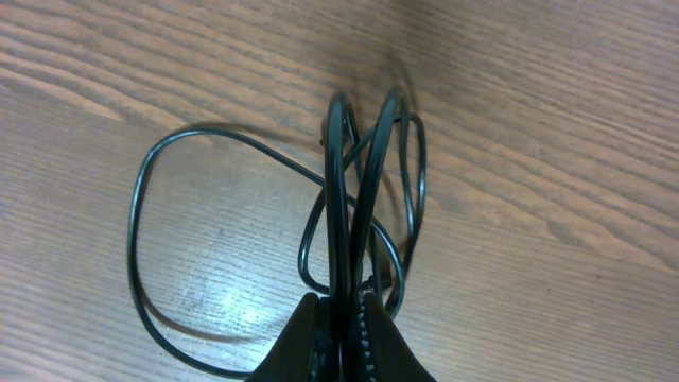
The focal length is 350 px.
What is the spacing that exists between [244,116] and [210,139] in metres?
0.028

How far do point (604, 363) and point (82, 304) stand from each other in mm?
370

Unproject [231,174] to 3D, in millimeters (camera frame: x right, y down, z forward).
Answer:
(-74, -11, 232)

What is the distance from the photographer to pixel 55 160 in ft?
0.740

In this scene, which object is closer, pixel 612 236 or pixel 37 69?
pixel 37 69

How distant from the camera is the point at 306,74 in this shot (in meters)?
0.232

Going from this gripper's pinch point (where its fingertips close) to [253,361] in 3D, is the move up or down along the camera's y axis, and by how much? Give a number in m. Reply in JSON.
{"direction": "down", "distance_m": 0.083}

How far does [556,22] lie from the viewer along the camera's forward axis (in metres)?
0.240

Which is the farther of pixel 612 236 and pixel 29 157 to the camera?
pixel 612 236

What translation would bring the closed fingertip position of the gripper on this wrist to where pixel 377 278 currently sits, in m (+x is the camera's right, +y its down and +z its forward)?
(0.025, 0.026, 0.140)

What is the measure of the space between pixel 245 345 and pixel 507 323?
18.5cm

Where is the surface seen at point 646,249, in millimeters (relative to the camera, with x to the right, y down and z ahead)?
(221, 42, 248)

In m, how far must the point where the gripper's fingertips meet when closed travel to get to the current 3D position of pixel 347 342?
0.015

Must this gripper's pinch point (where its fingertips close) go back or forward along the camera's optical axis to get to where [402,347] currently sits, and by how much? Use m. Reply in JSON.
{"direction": "back", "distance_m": 0.031}

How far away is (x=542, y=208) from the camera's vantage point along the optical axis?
243mm

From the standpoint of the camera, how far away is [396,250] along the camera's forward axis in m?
0.238

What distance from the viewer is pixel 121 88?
0.743ft

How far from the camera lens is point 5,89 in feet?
0.731

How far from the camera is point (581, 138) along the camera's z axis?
24.3cm

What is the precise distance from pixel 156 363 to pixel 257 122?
0.583ft

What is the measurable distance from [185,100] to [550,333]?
303mm

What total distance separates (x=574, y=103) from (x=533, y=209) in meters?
0.081

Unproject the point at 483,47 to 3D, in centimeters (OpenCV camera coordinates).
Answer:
(9.8, -10.0, 23.7)

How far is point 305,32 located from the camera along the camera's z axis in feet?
0.759

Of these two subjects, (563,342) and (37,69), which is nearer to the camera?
(37,69)
